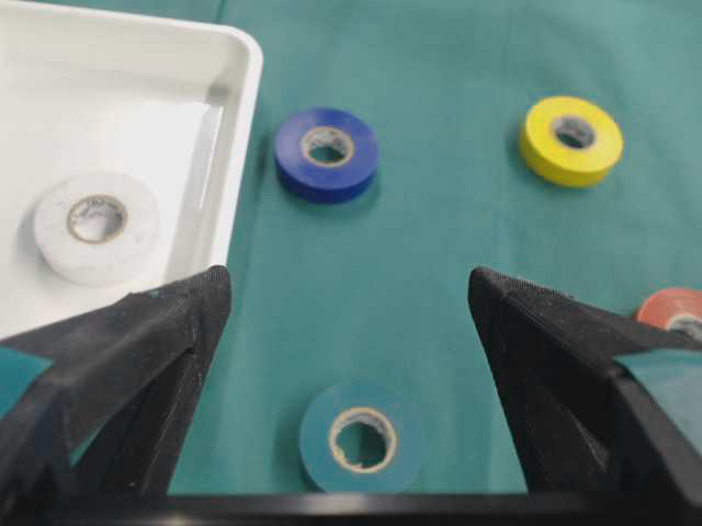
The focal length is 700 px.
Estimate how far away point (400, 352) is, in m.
0.44
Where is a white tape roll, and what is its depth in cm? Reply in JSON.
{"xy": [95, 224], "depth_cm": 45.4}
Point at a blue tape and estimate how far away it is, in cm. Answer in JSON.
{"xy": [318, 181], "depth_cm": 47.6}
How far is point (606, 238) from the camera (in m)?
0.50
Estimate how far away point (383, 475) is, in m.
0.38
